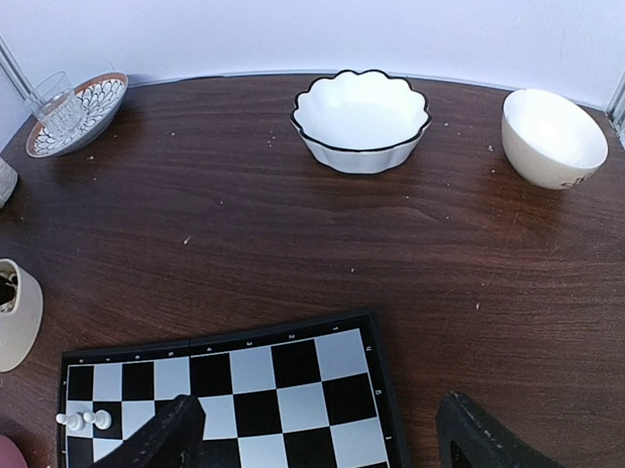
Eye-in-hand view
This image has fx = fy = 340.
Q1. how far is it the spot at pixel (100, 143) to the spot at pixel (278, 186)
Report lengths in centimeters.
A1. 31 cm

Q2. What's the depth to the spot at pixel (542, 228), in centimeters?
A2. 28 cm

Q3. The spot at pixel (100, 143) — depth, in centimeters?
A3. 44 cm

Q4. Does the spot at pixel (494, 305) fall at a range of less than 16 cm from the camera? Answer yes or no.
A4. no

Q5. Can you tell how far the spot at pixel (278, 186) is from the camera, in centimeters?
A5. 34 cm

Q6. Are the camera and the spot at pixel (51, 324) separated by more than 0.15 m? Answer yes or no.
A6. yes

